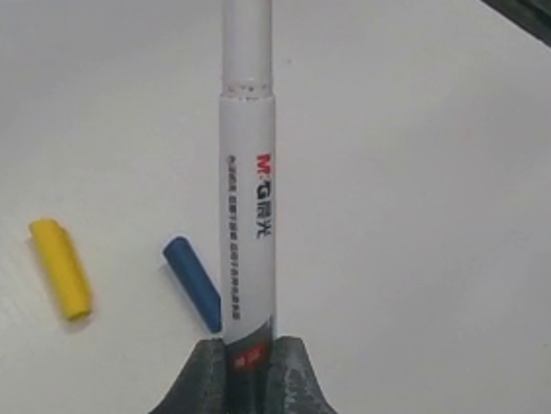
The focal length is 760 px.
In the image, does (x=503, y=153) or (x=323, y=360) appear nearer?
(x=323, y=360)

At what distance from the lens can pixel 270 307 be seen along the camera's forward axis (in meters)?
0.133

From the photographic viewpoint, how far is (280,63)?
403mm

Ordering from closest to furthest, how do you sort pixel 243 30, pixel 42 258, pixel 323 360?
pixel 243 30
pixel 42 258
pixel 323 360

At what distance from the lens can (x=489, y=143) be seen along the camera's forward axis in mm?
434

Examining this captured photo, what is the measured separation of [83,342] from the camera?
0.295 metres

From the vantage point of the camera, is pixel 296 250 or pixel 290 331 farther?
pixel 296 250

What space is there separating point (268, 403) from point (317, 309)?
23.2cm

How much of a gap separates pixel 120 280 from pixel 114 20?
13.7 cm

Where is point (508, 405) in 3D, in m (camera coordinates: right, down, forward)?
(0.110, 0.094, 0.354)

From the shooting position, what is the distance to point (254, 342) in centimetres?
13.2

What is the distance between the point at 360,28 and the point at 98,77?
160 millimetres

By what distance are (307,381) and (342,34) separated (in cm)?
33.8

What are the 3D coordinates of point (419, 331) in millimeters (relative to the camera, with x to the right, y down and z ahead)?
(68, 58, 355)

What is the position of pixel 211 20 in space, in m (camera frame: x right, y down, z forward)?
(-0.033, -0.097, 0.399)

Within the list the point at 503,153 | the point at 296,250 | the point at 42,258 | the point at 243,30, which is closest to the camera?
the point at 243,30

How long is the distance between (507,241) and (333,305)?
117mm

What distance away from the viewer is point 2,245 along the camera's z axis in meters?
0.302

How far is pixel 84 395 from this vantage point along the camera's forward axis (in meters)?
0.286

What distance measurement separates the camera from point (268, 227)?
128 mm

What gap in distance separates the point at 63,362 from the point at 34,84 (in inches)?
5.03

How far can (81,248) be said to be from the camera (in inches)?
12.32

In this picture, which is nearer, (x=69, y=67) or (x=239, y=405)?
(x=239, y=405)
